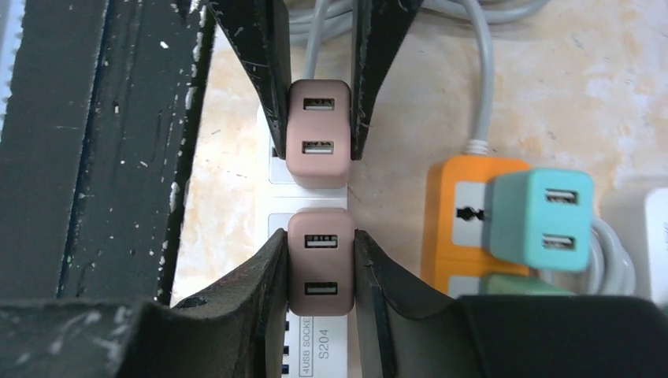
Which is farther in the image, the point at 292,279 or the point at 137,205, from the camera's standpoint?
the point at 137,205

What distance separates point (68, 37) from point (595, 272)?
340 millimetres

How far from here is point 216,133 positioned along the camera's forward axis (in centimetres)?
21.6

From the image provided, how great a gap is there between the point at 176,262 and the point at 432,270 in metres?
0.15

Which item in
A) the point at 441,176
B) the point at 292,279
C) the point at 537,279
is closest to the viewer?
the point at 292,279

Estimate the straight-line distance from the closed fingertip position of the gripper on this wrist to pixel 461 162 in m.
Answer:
0.09

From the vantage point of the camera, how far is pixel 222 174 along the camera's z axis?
0.704 ft

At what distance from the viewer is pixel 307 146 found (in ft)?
0.45

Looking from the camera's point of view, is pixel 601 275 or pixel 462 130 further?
pixel 462 130

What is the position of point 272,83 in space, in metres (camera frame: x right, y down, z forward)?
(-0.022, -0.038, 0.119)

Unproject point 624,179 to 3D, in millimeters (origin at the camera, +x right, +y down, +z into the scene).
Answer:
(177, -7, 206)

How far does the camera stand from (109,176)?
0.21 m

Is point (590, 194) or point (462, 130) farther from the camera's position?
point (462, 130)

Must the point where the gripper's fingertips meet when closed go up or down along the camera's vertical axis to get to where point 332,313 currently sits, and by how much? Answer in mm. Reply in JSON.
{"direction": "down", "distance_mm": 25}

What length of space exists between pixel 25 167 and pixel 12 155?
0.037 ft

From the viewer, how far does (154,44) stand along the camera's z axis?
219 millimetres

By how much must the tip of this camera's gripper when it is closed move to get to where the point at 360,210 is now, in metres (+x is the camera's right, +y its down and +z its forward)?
(0.020, -0.009, 0.061)

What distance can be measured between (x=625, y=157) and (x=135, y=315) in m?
0.27

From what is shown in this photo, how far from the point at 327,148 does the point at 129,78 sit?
16.3cm

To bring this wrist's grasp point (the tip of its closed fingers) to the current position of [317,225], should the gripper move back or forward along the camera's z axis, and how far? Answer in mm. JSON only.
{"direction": "back", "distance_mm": 21}

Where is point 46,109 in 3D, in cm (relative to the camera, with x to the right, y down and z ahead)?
(-18.4, -5.3, 21.5)

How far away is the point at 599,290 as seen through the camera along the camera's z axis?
175mm

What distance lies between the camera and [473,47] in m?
0.21

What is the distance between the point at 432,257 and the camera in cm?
18.4

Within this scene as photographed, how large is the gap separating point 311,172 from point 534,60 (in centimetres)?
17.2

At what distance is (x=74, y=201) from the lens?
0.698ft

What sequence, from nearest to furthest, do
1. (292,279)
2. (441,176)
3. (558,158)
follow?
(292,279), (441,176), (558,158)
